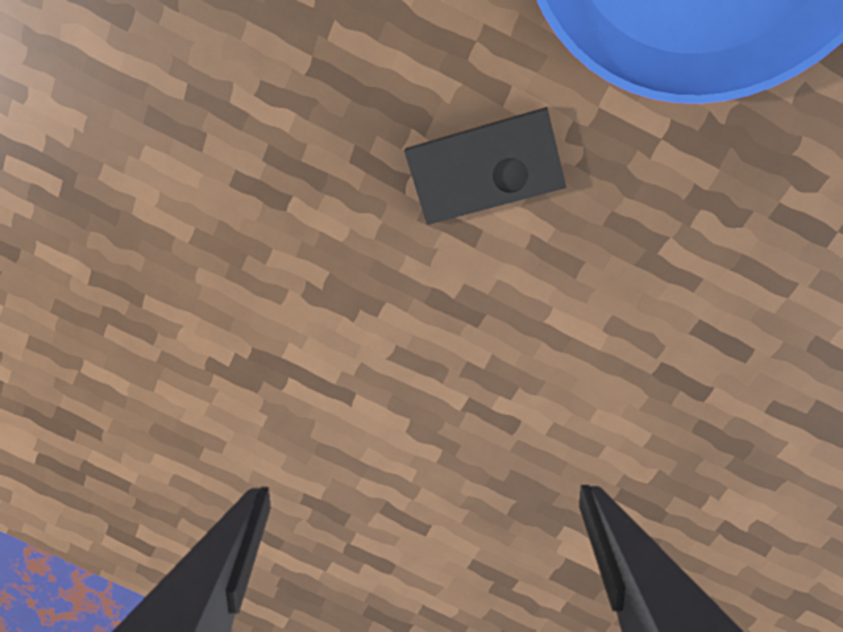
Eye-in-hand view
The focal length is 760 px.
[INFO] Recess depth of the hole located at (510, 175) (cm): 0.4
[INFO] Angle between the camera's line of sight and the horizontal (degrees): 66
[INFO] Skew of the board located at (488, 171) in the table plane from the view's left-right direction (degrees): 17
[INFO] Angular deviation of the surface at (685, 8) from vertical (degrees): 90
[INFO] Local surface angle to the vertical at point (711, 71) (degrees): 61
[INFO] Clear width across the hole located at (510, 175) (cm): 2.1
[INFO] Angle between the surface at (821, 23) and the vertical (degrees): 59
